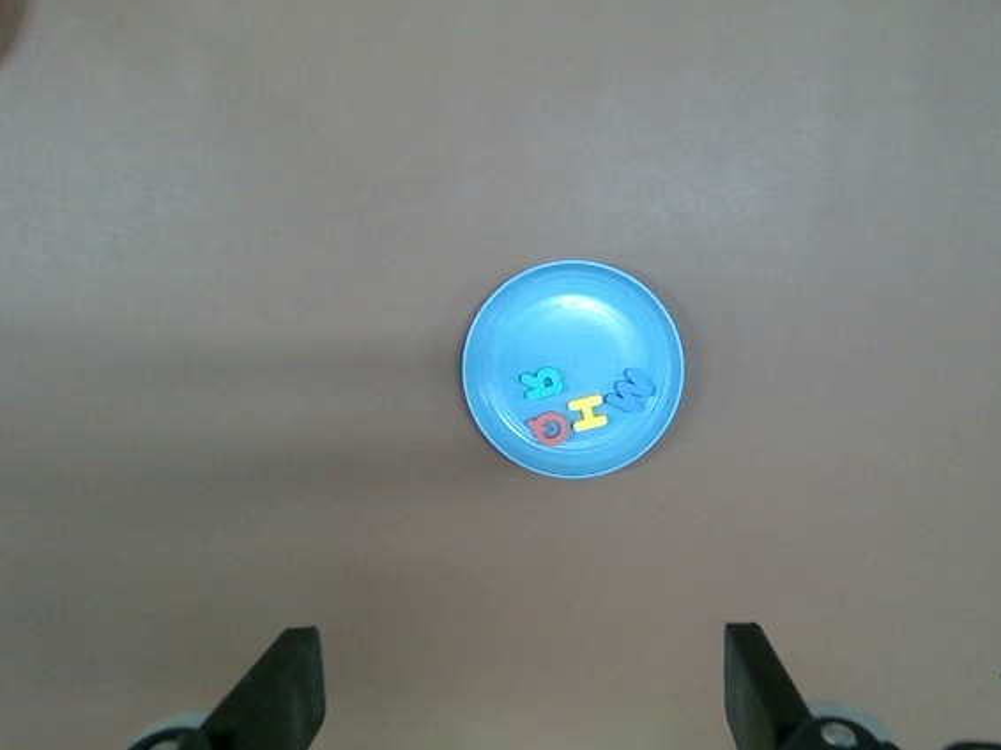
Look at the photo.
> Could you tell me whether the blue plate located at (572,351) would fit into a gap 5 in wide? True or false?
False.
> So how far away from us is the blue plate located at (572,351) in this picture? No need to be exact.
I'd say 63 cm.
